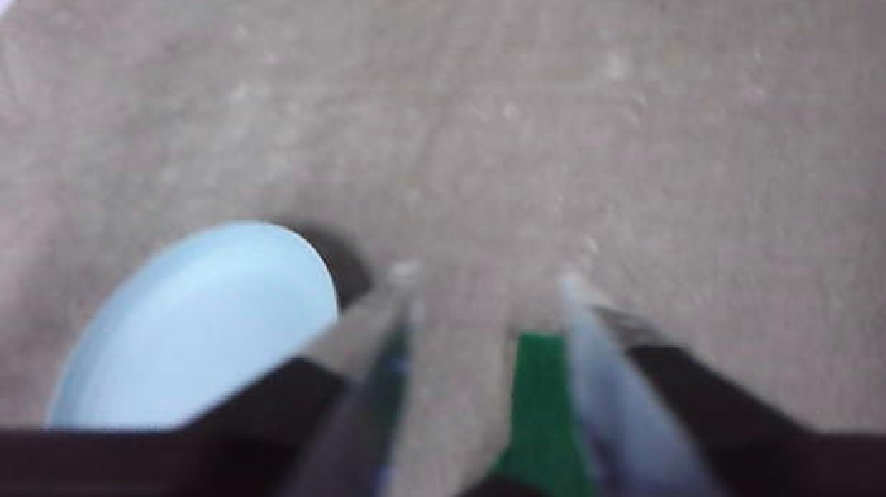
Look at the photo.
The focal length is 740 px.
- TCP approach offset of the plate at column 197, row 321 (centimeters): 29
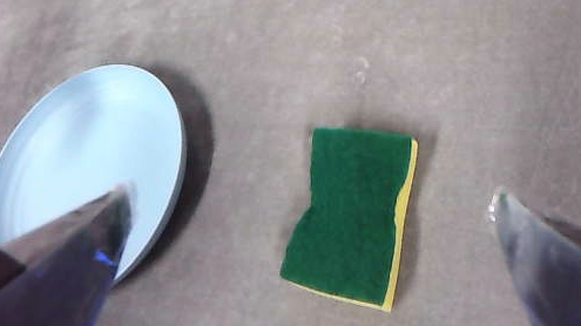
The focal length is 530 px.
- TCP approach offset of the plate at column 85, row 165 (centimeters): 29
